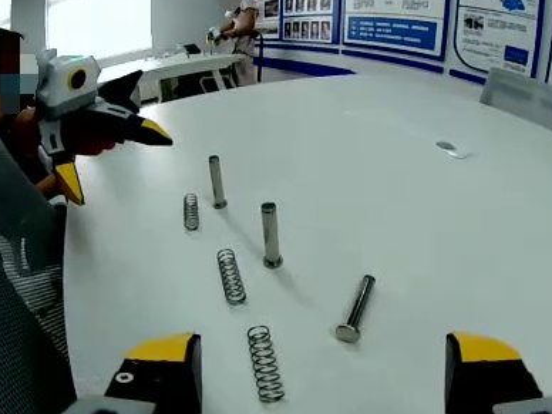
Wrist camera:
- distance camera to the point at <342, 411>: 14.5 cm
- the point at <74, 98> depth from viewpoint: 26.7 cm
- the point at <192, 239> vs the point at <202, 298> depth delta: 6.3 cm
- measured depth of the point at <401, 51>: 217.1 cm
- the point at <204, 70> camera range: 210.4 cm
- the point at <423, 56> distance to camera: 201.3 cm
